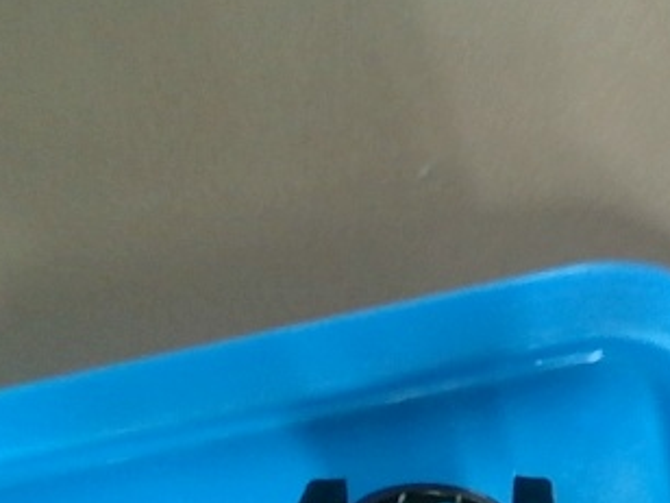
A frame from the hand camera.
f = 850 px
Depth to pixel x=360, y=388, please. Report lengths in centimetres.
15.7
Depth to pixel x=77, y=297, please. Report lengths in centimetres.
20.2
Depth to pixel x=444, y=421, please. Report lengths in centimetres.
18.3
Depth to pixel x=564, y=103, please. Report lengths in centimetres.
17.4
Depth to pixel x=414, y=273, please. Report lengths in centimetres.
18.4
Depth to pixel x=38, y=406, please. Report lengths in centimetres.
16.9
